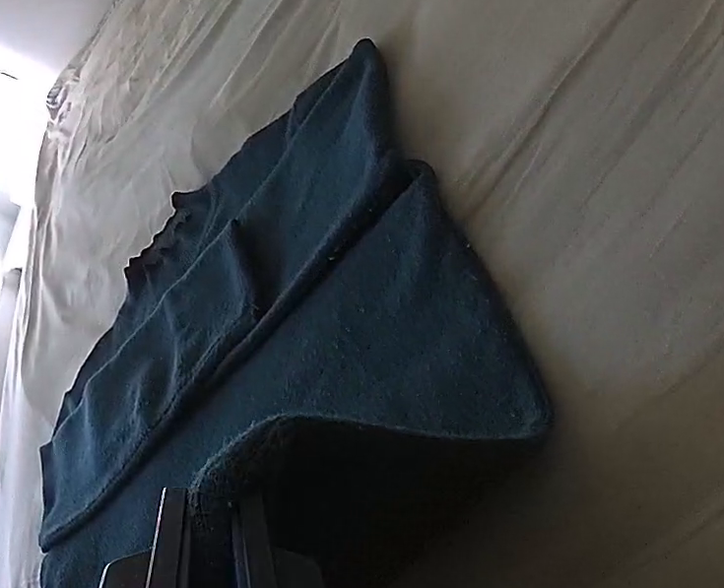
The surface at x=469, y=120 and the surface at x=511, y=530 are 194 mm apart.
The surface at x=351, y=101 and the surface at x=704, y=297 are 258 mm apart.
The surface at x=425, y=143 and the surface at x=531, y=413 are 160 mm apart.
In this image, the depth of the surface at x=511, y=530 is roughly 202 mm.
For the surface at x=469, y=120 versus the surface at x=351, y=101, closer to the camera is the surface at x=469, y=120.
